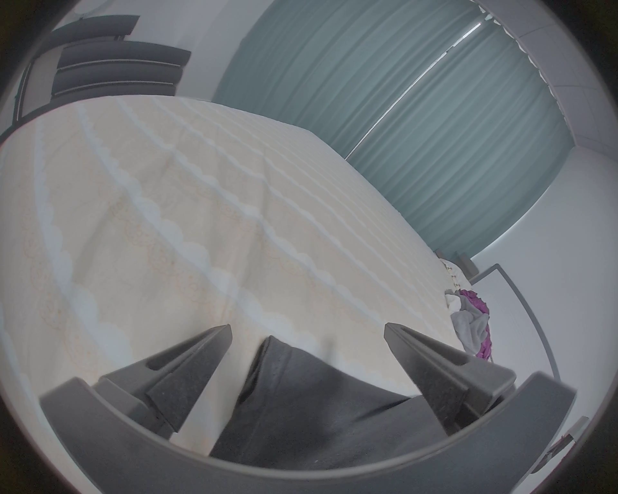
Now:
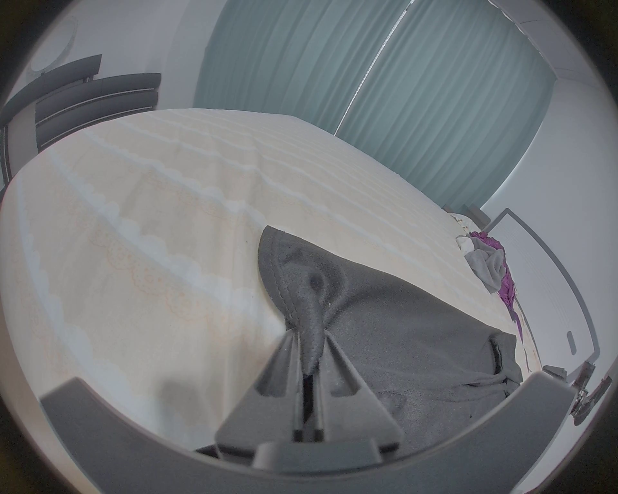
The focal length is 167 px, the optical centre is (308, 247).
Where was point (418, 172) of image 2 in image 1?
[419, 214]
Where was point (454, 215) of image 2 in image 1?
[445, 262]
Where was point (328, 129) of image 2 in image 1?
[342, 152]
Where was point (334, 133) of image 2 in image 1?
[346, 158]
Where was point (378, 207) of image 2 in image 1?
[382, 268]
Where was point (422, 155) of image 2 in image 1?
[426, 198]
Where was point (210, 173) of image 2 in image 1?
[198, 214]
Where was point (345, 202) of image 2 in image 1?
[352, 265]
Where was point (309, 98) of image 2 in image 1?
[331, 116]
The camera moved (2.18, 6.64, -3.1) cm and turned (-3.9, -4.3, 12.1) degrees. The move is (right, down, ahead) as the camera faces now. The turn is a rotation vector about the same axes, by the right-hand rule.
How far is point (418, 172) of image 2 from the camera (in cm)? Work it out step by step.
Same point in image 1: (419, 214)
Lens distortion: too large to triangulate
Depth by eye ≈ 129.9 cm
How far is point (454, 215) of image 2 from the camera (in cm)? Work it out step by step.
Same point in image 1: (445, 262)
Lens distortion: too large to triangulate
Depth by eye ≈ 113.2 cm
